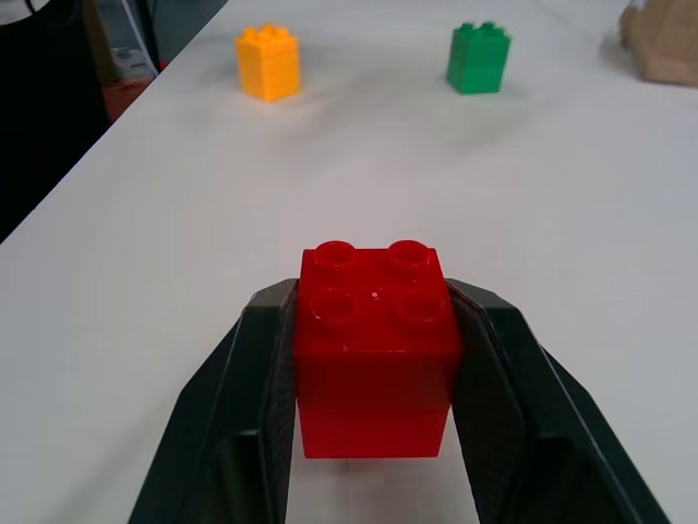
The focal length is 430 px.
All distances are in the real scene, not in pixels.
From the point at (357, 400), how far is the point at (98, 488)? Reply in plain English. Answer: They're about 73 mm apart.
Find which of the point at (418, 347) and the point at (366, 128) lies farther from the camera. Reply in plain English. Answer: Looks like the point at (366, 128).
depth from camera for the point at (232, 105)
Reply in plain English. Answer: That's 293 mm.
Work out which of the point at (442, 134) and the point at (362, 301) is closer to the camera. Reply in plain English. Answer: The point at (362, 301), I think.
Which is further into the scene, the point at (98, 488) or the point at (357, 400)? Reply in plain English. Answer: Probably the point at (98, 488).
